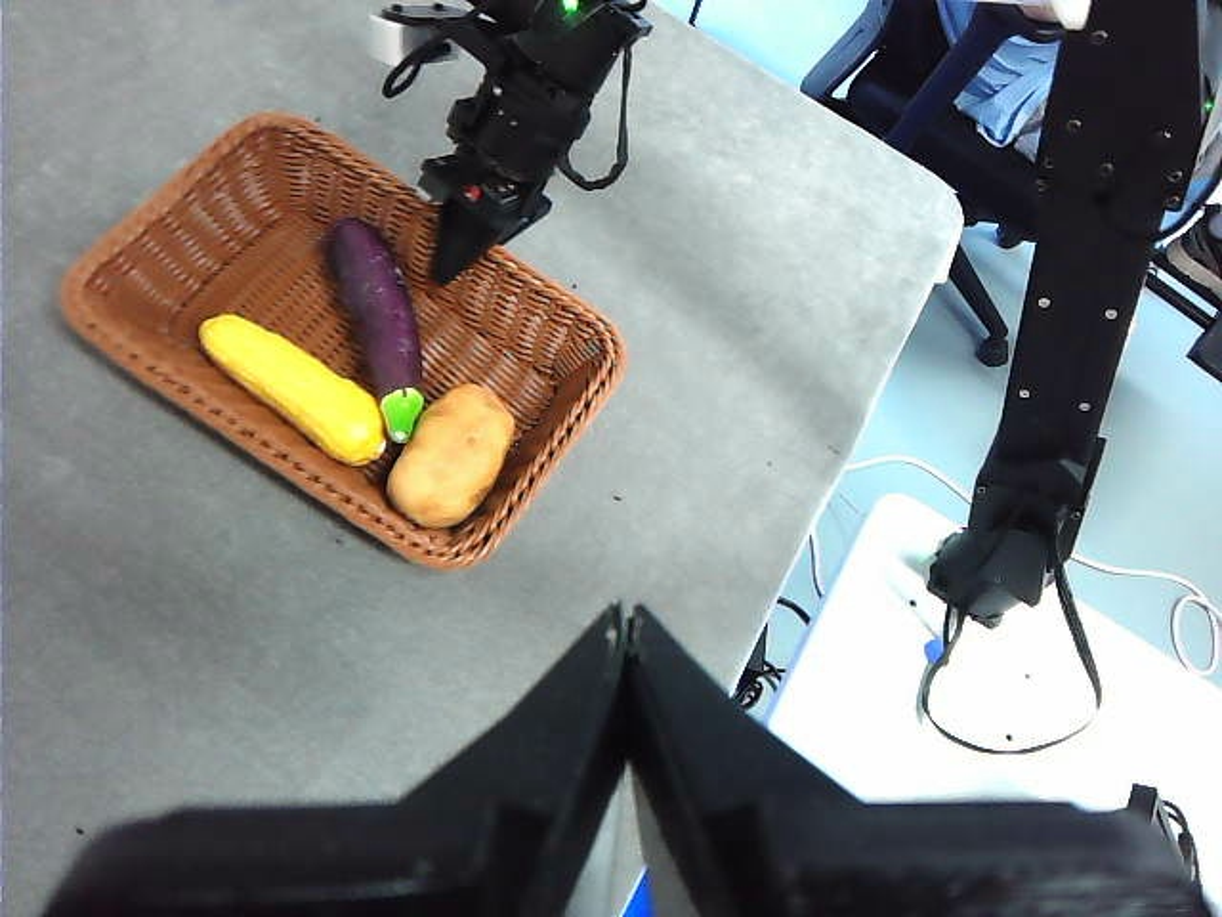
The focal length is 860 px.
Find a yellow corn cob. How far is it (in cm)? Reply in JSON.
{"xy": [294, 383], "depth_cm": 51.8}
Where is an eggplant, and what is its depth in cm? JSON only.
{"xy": [375, 295], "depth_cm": 56.9}
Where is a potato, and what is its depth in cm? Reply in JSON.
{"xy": [451, 459], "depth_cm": 50.9}
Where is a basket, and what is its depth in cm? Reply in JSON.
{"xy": [226, 239], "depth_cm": 58.9}
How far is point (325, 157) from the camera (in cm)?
58.9
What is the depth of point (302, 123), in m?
0.592
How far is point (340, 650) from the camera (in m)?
0.499
